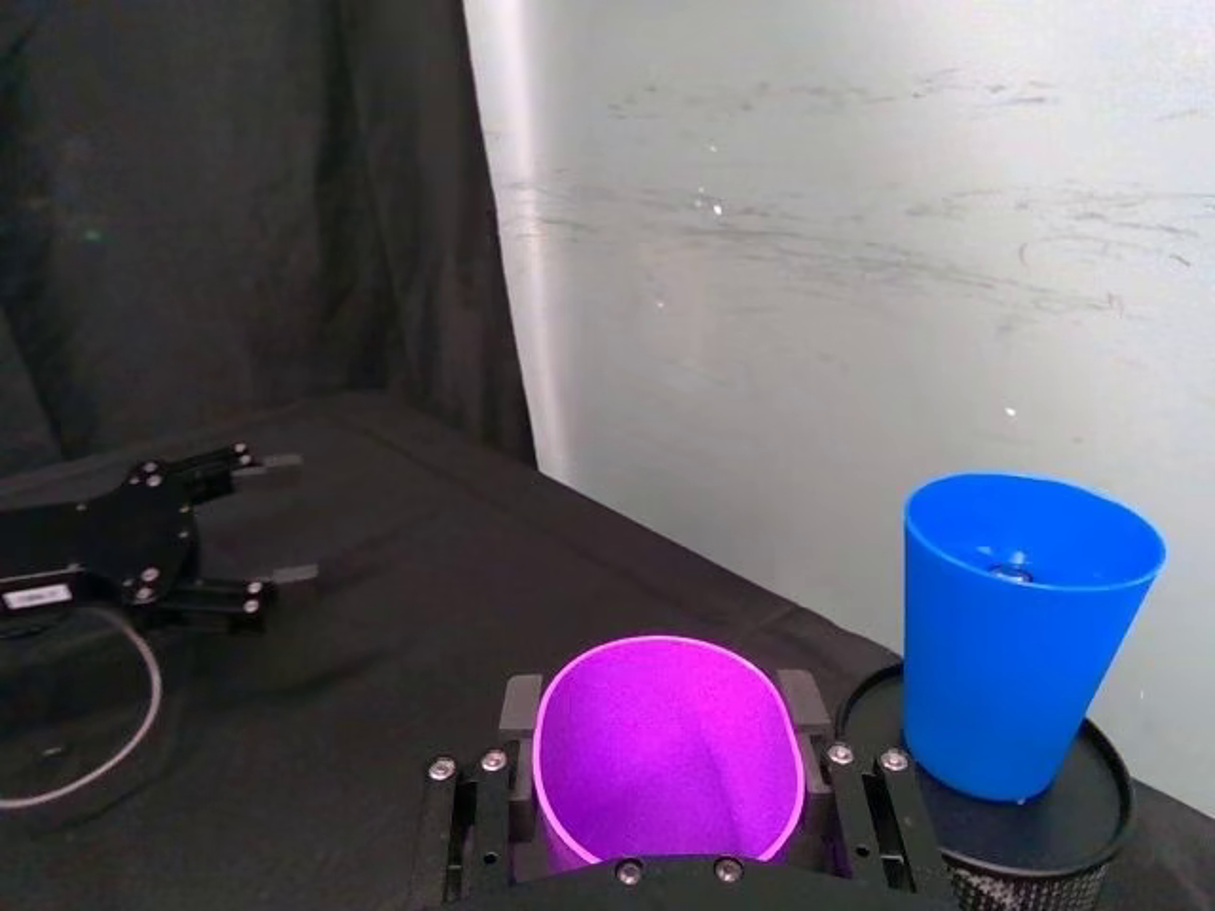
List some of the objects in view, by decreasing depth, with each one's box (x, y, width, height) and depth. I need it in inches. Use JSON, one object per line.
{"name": "black mesh container", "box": [835, 666, 298, 245], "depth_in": 7.8}
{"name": "blue cup", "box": [904, 474, 262, 327], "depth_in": 6.9}

